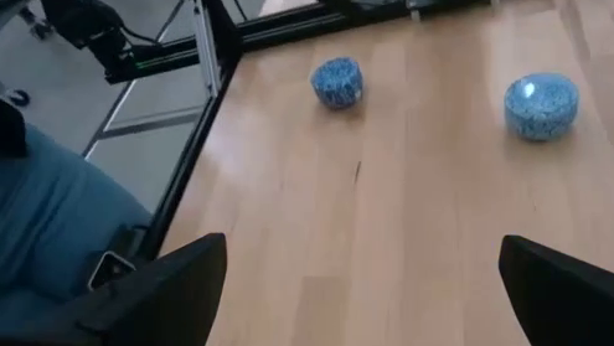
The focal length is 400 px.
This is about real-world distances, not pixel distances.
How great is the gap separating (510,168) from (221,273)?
0.341m

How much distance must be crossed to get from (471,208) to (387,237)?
81mm

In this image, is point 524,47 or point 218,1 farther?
point 218,1

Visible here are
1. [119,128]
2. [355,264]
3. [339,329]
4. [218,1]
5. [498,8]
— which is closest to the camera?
[339,329]

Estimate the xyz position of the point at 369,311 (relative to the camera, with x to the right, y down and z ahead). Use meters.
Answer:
(0.052, 0.116, 0.331)

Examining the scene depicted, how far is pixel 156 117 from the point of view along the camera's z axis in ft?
8.061

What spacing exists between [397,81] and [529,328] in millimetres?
447

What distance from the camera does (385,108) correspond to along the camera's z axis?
48.2 cm

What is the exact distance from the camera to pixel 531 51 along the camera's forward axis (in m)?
0.455

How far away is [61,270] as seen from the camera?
0.424 m

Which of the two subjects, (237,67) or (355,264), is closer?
(355,264)

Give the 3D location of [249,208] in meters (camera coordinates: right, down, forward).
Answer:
(-0.063, 0.041, 0.458)

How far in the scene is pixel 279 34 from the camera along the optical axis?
0.662 meters

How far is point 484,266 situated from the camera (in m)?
0.319

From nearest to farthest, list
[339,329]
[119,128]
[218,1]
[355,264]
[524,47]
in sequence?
[339,329] < [355,264] < [524,47] < [218,1] < [119,128]

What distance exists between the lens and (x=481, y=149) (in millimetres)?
393

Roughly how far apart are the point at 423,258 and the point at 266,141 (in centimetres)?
26.4

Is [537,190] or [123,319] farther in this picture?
[537,190]

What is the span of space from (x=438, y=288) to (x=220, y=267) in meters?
0.264

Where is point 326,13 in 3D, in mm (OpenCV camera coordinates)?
(33, -257, 652)

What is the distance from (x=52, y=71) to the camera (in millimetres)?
3600

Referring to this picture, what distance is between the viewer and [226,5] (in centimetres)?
72.4

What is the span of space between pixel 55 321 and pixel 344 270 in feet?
1.040
